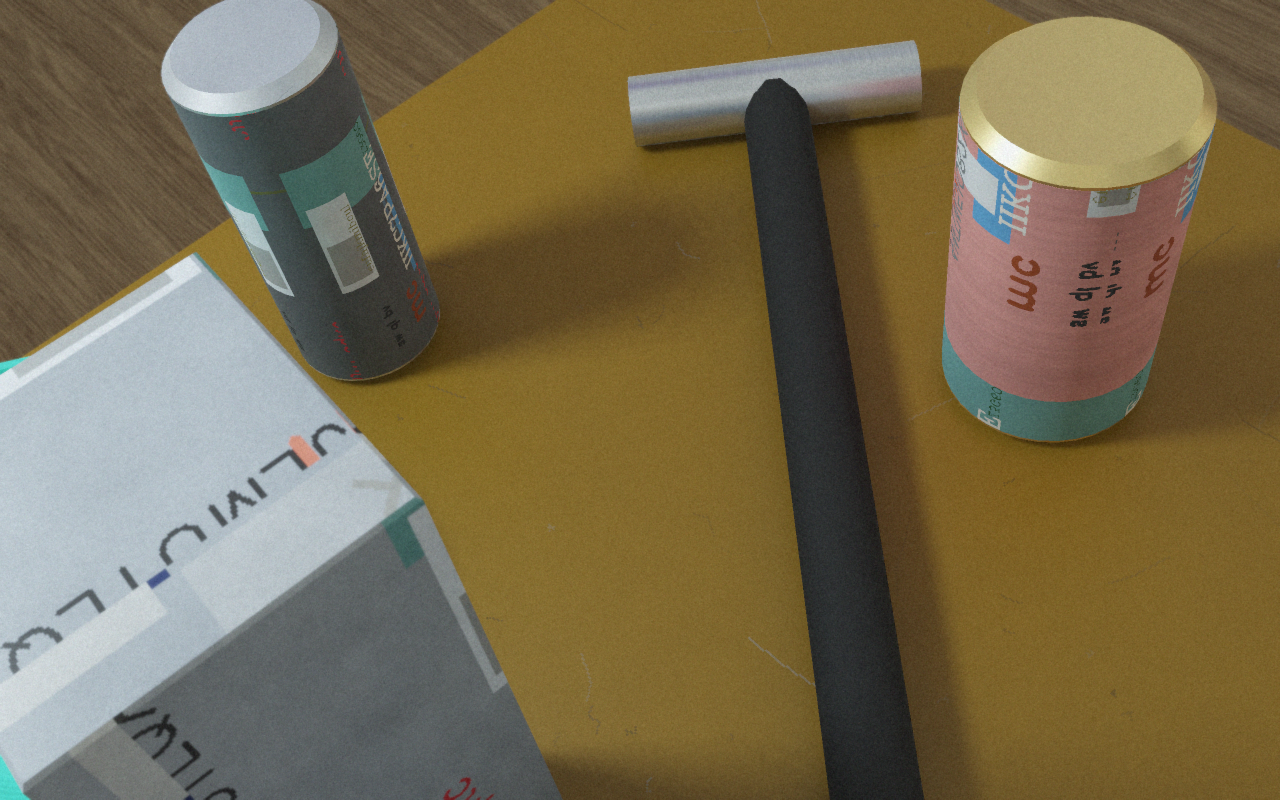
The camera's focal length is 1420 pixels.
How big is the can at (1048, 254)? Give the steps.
Actual size ≈ 13.2 cm
Edges: (1002, 432), (1111, 18)
Size in pixels = √((1111 − 1002)² + (432 − 18)²) = 428 px
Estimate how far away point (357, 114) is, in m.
0.43
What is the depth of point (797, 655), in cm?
42.3
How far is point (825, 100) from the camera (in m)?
0.54
